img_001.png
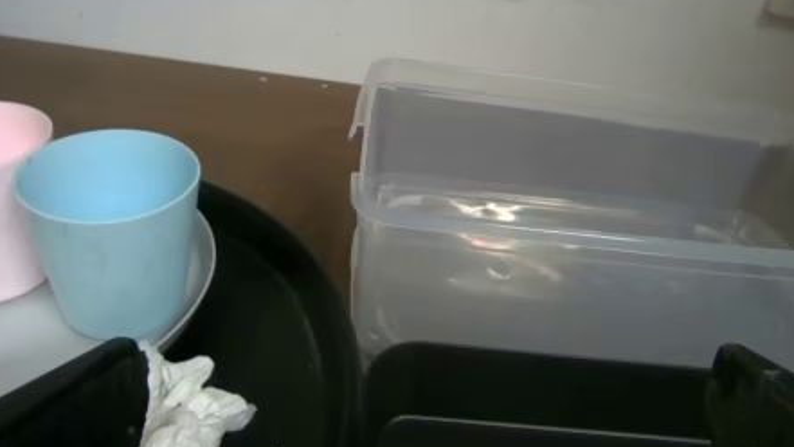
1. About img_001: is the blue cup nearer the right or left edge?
left
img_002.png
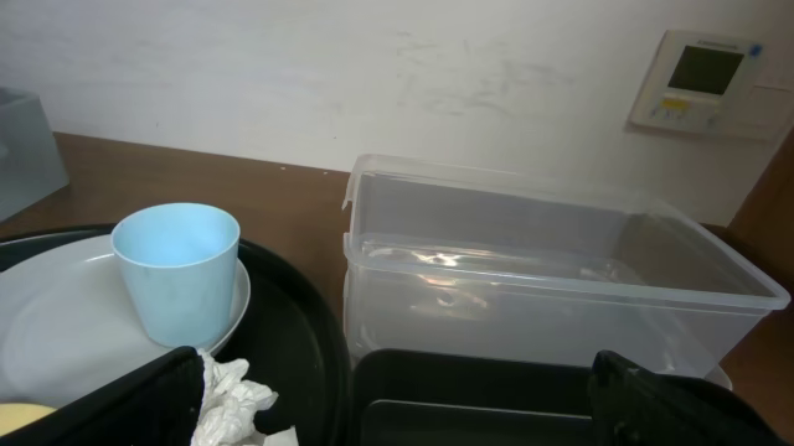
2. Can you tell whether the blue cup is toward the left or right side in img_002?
left
